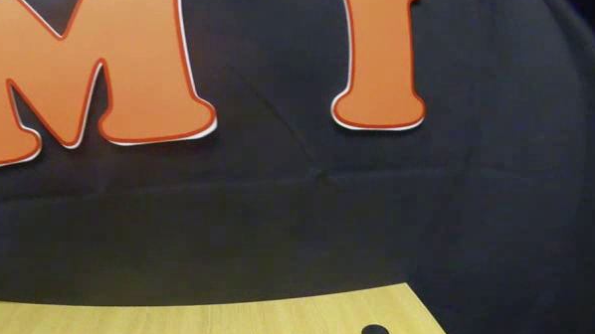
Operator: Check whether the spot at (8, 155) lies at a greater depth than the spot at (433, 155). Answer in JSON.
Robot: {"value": false}
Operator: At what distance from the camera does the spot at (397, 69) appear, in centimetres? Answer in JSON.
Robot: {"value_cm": 43.9}
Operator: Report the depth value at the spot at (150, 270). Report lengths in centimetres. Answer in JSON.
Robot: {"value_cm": 45.6}
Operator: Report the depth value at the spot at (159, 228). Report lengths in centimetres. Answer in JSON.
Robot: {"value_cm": 42.7}
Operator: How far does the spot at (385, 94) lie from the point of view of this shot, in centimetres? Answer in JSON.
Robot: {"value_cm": 44.7}
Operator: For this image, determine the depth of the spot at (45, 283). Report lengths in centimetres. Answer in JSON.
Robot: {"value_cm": 40.8}
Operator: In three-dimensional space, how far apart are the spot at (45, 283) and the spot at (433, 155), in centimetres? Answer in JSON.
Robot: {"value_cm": 74.3}
